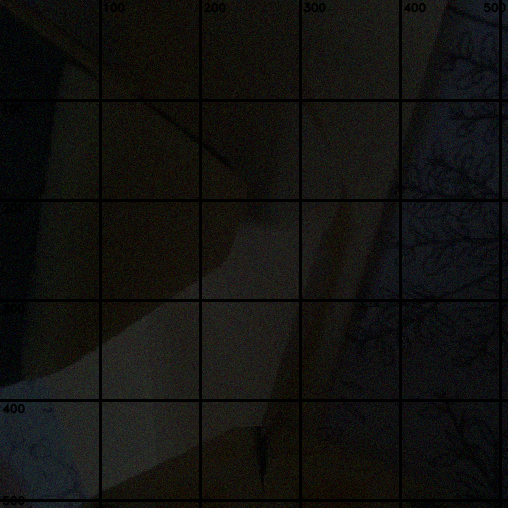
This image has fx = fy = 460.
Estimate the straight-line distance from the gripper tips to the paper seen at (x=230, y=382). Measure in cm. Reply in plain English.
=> Distance from the fingertips to the paper seen at (x=230, y=382): 1.5 cm.
